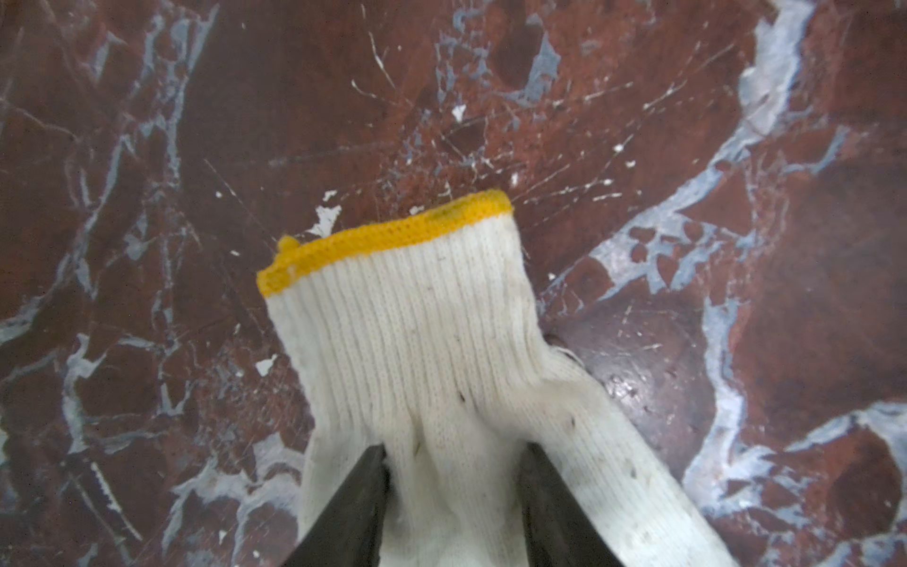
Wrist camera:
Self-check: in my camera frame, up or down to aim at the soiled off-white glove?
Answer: up
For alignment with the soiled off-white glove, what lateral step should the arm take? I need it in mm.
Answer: 15 to the left
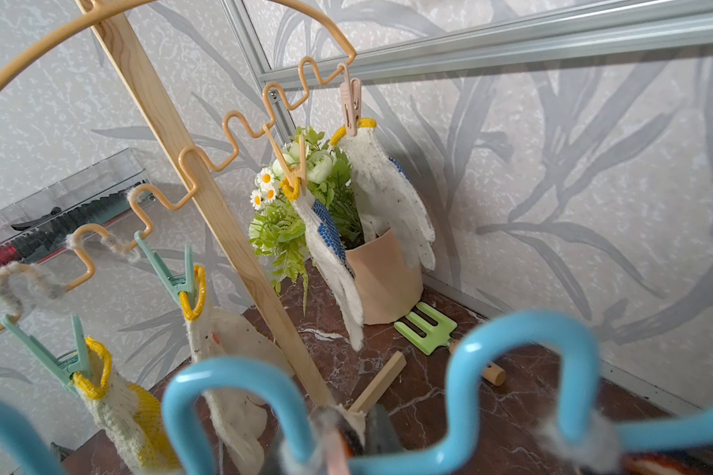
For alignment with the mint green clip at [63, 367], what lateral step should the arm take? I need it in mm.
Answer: 198 to the left
